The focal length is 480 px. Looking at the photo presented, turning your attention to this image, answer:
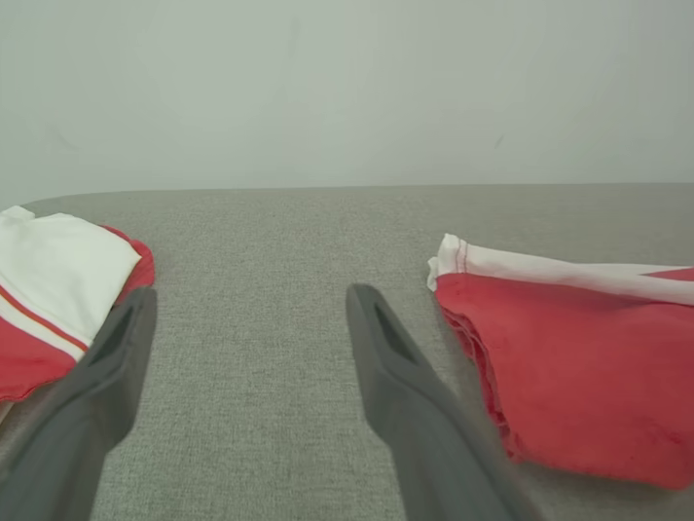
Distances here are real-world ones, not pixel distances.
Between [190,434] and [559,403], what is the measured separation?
0.17 metres

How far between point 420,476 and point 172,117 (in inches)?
24.58

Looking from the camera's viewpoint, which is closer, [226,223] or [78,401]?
[78,401]

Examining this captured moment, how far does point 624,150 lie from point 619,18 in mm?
167

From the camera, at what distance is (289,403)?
0.23 meters

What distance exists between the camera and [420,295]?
0.31 m

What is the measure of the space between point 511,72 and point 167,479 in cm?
62.1

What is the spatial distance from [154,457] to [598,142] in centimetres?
68.9

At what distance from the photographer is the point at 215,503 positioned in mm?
188

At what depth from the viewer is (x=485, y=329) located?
0.26m

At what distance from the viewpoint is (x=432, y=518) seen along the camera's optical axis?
7.0 cm

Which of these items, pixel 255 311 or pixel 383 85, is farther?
pixel 383 85

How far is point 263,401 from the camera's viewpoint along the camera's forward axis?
0.23 meters

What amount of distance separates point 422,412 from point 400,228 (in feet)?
1.05

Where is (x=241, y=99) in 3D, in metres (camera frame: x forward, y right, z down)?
(0.606, -0.138, -0.211)

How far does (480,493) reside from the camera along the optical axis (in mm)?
67

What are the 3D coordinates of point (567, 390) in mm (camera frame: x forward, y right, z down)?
(224, 96, 58)

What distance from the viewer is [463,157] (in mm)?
680

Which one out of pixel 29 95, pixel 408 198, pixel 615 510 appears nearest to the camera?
pixel 615 510

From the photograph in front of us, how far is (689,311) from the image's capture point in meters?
0.28

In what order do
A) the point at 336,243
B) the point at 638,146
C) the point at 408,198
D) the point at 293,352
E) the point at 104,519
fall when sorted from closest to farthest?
the point at 104,519 → the point at 293,352 → the point at 336,243 → the point at 408,198 → the point at 638,146

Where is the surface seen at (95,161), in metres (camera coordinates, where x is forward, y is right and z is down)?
(0.613, -0.355, -0.145)

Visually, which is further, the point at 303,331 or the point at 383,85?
the point at 383,85
